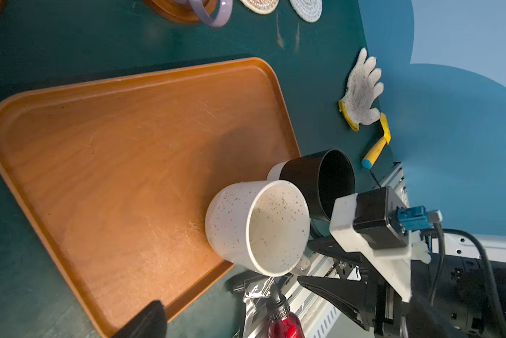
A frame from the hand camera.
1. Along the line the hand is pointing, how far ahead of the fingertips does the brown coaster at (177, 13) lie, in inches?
10.0
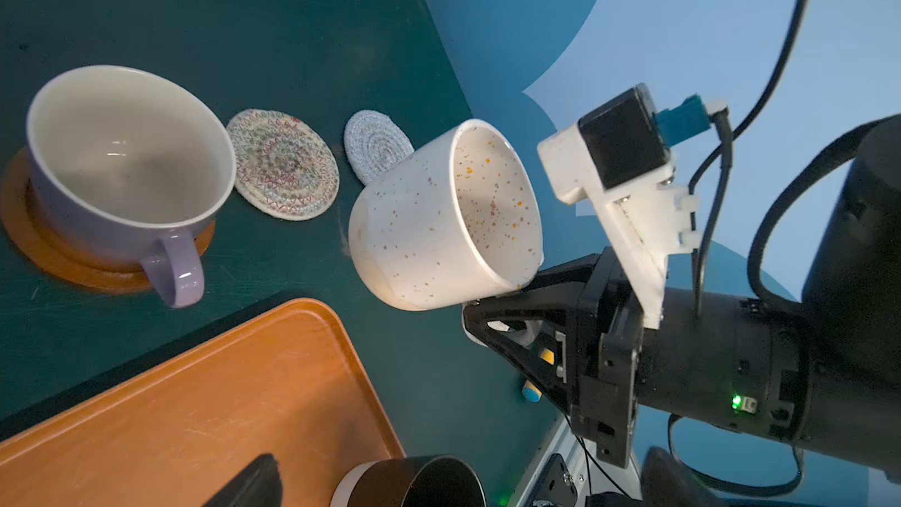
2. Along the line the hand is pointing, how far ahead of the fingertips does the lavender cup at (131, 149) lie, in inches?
7.8
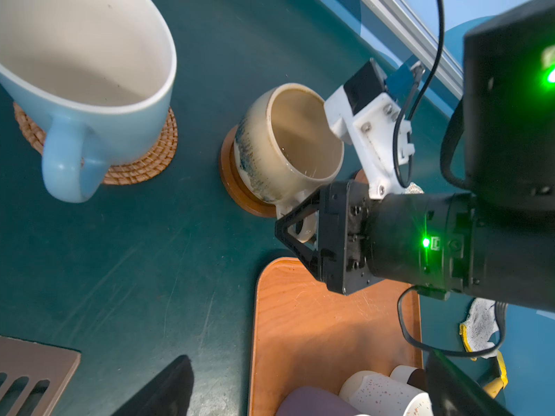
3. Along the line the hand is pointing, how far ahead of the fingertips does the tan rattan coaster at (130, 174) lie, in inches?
5.5
